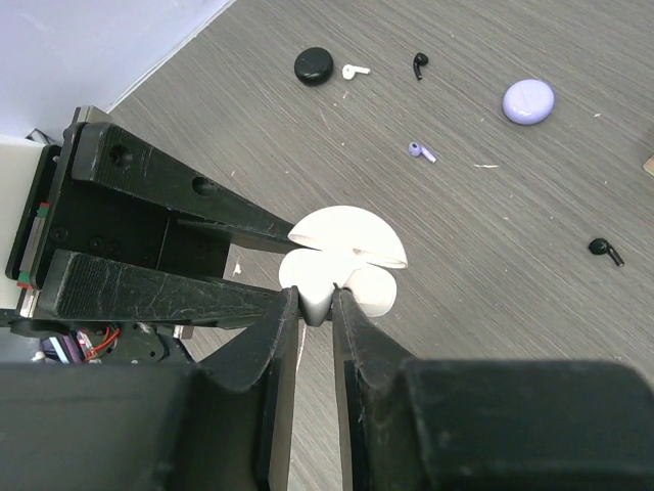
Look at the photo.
Query: Which object lies further away from the lens, the lilac round case @ x=528, y=100 or the white earbud @ x=319, y=294? Tell me briefly.
Result: the lilac round case
Query: Teleop here, how wide is the black round case @ x=314, y=65 so I can set the jaws? A rough figure will do. Tell me briefly.
Result: 5 centimetres or so.
Query: How distant is the black round case @ x=314, y=65 from the lilac round case @ x=528, y=100? A rough figure will do. Tell me briefly.
Result: Around 24 centimetres.
Query: I want to know how far the black round case @ x=314, y=65 is from the camera. A rough figure will do. Answer in a sentence.
Result: The camera is 48 centimetres from the black round case @ x=314, y=65.
Query: Let me check the distance from the lilac earbud @ x=419, y=151 to the white earbud @ x=319, y=294. A rough figure will do. Tell me briefly.
Result: Approximately 34 centimetres.
